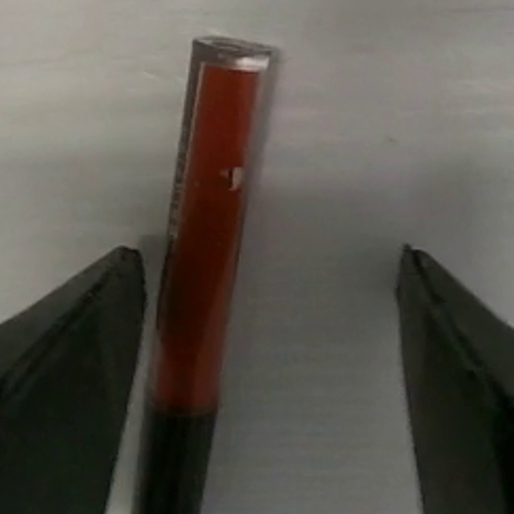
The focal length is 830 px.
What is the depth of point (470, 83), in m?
0.138
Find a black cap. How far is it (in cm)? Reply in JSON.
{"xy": [174, 496], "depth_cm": 15.4}
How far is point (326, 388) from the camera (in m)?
0.156
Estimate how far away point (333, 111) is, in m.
0.141
